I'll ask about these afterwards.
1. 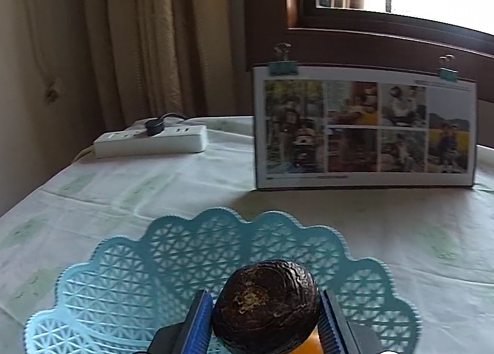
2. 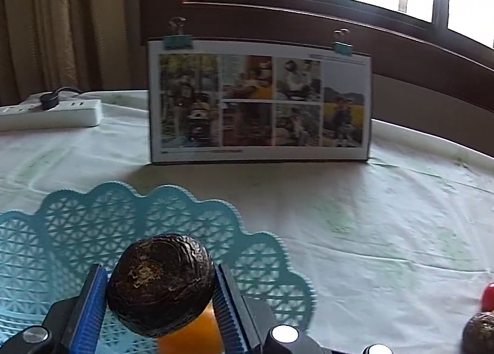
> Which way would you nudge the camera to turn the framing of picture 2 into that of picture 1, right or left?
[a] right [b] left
b
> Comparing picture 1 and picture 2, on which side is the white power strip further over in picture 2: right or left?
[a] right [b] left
b
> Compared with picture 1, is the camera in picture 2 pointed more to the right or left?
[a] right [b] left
a
